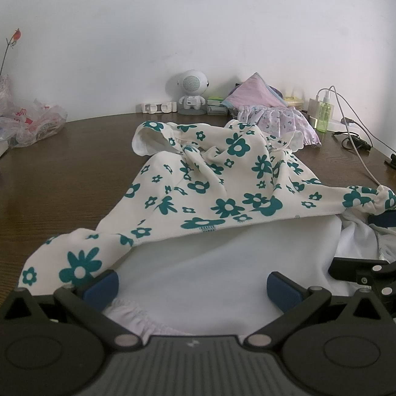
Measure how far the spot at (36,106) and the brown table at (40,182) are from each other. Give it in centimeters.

Around 47.5 cm, point to point.

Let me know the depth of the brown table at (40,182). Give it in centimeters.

The brown table at (40,182) sits about 28.8 cm away.

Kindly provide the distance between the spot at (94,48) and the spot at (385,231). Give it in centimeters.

My estimate is 80.3 cm.

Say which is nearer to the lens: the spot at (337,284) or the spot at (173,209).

The spot at (337,284), it seems.

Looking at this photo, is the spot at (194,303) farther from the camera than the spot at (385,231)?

no

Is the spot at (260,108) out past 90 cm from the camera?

no

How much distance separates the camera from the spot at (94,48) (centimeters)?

54.0 cm.

